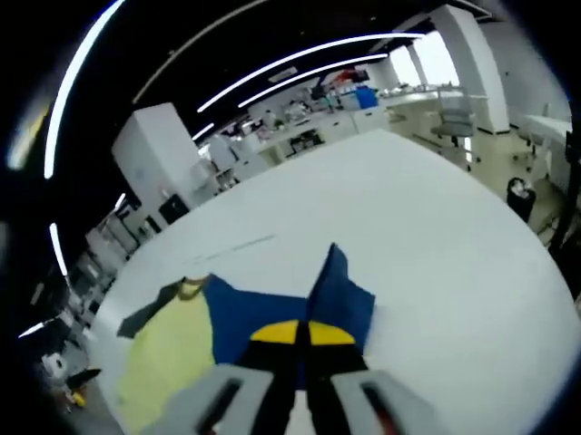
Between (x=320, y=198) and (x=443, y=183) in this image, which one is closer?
(x=443, y=183)

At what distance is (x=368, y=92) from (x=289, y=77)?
4.622m

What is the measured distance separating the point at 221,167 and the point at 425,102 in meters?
2.886

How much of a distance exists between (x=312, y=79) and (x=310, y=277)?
688.1 centimetres

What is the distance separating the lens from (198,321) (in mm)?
290

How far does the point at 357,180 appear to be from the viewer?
445 millimetres

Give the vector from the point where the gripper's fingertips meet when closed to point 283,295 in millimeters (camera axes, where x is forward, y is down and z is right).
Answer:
(140, 35, -35)

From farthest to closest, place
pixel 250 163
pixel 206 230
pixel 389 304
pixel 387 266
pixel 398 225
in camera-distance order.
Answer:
pixel 250 163, pixel 206 230, pixel 398 225, pixel 387 266, pixel 389 304

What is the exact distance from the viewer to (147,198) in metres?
2.376

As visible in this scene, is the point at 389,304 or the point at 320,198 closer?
the point at 389,304

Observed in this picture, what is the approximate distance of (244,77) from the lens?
136.66 inches

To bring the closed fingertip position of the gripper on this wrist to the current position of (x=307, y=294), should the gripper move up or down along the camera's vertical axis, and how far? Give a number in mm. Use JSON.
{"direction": "down", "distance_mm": 29}

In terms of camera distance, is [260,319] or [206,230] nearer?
[260,319]

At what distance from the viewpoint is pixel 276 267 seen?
327mm

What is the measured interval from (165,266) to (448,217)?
0.845m

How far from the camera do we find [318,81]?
4776 mm

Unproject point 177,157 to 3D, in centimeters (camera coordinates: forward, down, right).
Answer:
(239.4, -122.1, -194.3)

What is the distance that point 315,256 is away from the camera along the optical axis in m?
0.307

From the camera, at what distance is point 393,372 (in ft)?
0.424

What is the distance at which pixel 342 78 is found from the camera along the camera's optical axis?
4413 mm

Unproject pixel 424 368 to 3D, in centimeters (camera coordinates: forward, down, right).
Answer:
(11.6, 12.5, 11.6)

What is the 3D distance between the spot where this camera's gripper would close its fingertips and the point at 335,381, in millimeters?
73

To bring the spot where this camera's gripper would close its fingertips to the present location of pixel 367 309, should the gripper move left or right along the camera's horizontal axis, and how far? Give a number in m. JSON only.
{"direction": "right", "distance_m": 0.057}

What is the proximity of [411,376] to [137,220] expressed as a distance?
663.9 cm

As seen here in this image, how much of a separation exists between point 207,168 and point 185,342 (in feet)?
8.634

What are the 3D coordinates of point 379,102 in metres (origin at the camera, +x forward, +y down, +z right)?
(1.936, -1.749, 1.061)

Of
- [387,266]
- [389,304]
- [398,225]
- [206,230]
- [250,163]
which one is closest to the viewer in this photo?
[389,304]
